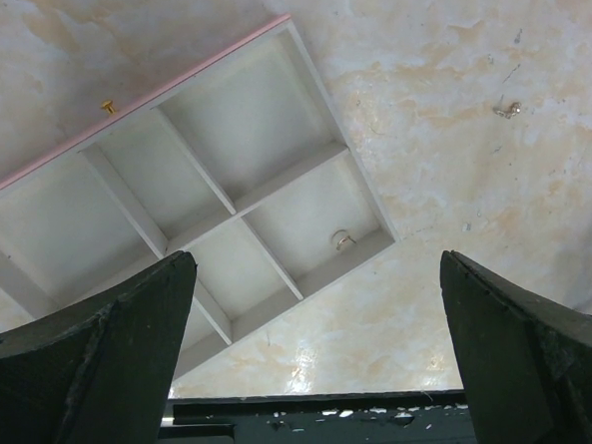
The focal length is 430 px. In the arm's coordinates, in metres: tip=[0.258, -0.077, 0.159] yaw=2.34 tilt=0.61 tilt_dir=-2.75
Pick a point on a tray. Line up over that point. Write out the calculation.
Tray: pixel (245, 115)
Going straight down, the gripper lands at: (260, 170)
Gap right in the picture ≈ -0.008 m
Gap up in the picture ≈ 0.036 m
Picture right, in the arm's axes = (cos(yaw), sin(yaw)) = (cos(2.34), sin(2.34)) = (-0.696, 0.718)
Picture up, in the arm's axes = (-sin(yaw), cos(yaw)) = (-0.718, -0.696)
Move = gap right * picture right + gap up * picture up = -0.008 * (-0.696, 0.718) + 0.036 * (-0.718, -0.696) = (-0.020, -0.031) m
Target = tip + move = (0.258, -0.077) + (-0.020, -0.031) = (0.238, -0.108) m
Length of the move = sqrt((-0.020)^2 + (-0.031)^2) = 0.037 m
Already lined up (within 0.02 m)? 0.037 >= 0.02, so no
